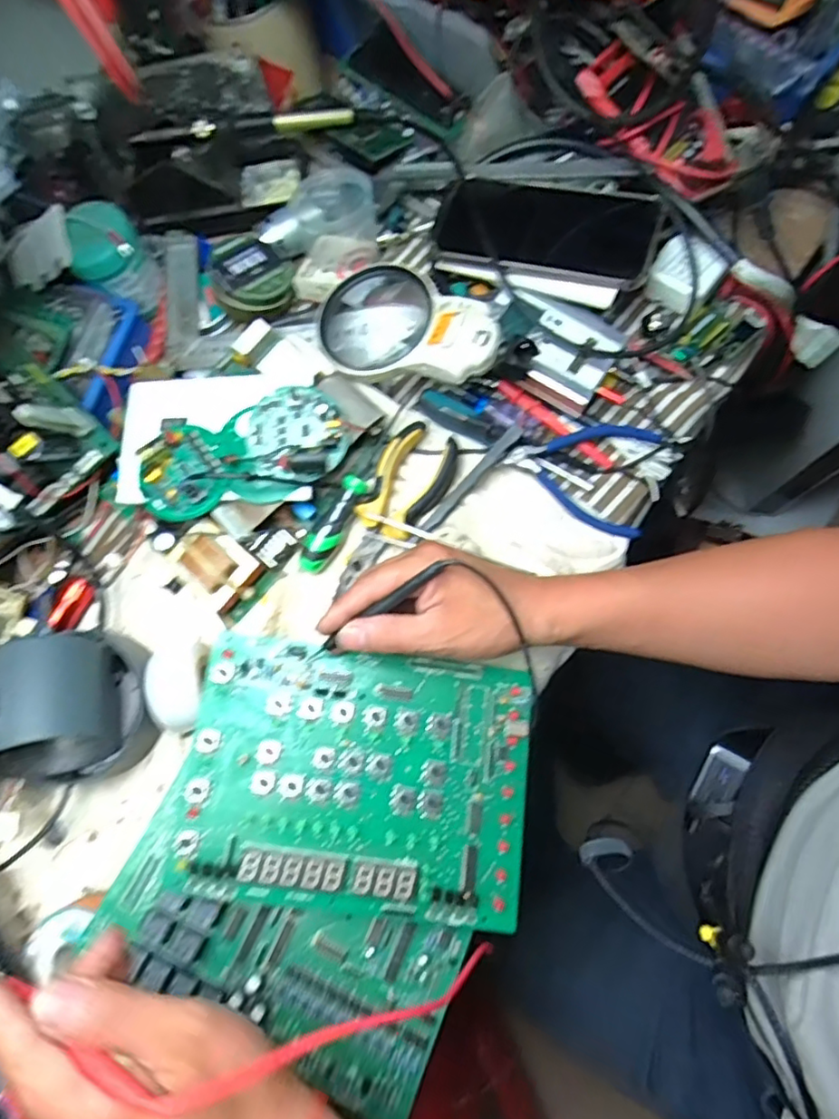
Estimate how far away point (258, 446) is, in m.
0.425
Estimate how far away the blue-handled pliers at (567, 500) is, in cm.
44.2
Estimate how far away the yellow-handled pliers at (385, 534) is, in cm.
44.7
